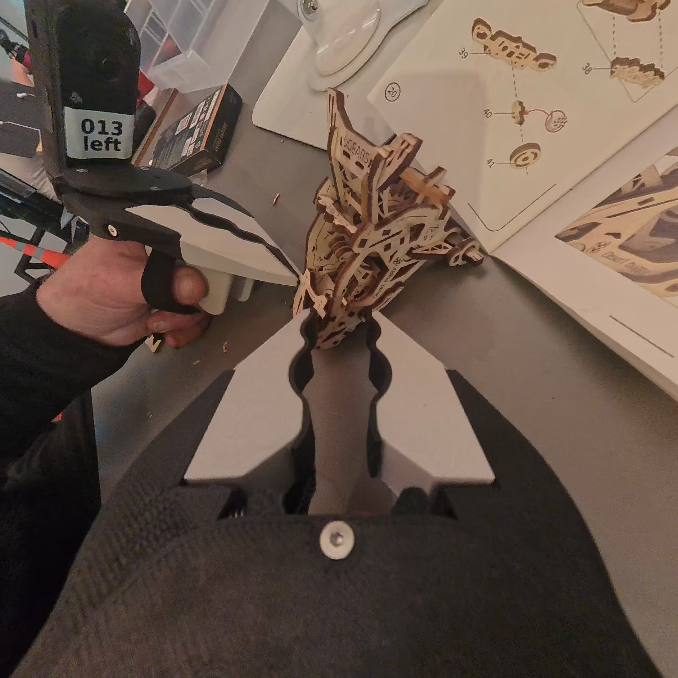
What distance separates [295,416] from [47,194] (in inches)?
85.56

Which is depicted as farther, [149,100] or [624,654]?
[149,100]

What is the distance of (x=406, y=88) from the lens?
4.89 inches

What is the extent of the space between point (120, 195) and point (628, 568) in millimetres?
277

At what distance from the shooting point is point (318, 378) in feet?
0.58

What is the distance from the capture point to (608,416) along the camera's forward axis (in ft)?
0.32

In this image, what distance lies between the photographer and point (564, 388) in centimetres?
10.8

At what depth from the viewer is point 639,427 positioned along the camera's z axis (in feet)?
0.31

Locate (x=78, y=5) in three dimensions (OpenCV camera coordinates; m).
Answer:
(-0.121, -0.156, 0.137)

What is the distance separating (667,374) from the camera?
0.09 m

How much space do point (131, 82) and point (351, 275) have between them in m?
0.19

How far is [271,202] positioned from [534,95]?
201 mm

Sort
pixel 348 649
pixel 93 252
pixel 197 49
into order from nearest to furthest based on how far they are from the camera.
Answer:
1. pixel 348 649
2. pixel 93 252
3. pixel 197 49

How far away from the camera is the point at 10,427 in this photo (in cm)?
24.2

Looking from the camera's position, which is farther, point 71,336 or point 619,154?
point 71,336

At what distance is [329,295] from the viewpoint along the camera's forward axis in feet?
0.44

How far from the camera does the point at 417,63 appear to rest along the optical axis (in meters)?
0.12

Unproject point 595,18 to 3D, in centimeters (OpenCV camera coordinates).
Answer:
(9.7, -12.1, 10.9)

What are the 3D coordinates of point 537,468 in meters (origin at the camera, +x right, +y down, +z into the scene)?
(0.045, 0.029, 0.065)

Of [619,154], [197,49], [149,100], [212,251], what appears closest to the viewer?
[619,154]

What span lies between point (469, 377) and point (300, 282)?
0.338ft

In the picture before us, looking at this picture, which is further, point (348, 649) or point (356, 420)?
point (356, 420)

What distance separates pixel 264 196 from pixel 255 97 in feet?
0.55
